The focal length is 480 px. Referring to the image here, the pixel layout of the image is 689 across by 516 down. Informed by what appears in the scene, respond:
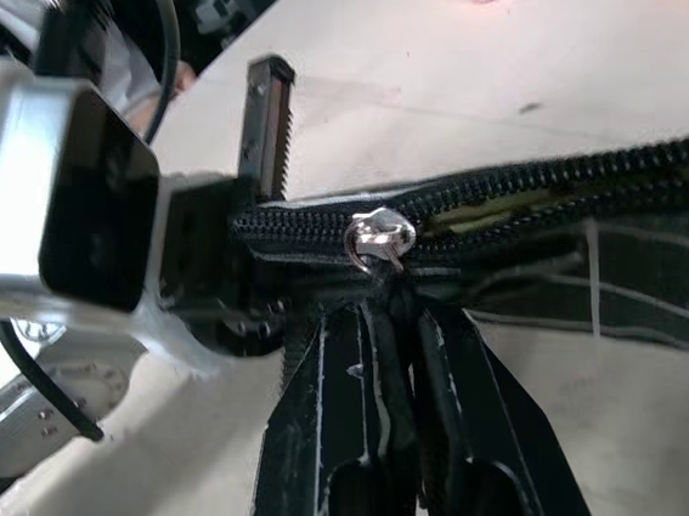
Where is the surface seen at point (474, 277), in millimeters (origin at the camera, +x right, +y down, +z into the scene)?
(26, 4, 97)

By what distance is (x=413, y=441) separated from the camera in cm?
6.3

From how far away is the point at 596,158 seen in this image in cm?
7.8

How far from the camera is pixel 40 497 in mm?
284

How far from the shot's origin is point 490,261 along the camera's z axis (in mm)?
93

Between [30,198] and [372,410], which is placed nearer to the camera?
[372,410]

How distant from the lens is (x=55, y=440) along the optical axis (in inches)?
8.02

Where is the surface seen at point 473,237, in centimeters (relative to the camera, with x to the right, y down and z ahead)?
(2.3, -0.4, 8.7)

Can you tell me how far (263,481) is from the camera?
5.8cm

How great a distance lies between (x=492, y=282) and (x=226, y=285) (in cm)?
6.2

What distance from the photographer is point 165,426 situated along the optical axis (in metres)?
0.271

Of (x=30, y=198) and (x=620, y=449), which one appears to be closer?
(x=30, y=198)

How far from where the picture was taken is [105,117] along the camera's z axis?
102mm

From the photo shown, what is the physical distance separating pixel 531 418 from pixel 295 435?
0.031m

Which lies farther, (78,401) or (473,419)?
(78,401)

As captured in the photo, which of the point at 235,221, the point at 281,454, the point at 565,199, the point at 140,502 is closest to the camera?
the point at 281,454

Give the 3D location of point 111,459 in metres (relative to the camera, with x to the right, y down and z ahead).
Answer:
(-0.134, 0.116, 0.275)

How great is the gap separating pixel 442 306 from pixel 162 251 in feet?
0.267

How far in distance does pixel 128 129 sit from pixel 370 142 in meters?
0.249

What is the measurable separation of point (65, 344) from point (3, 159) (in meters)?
0.118

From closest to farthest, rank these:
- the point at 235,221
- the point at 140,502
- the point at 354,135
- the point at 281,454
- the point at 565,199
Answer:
the point at 281,454 → the point at 565,199 → the point at 235,221 → the point at 140,502 → the point at 354,135

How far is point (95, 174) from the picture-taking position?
0.328ft
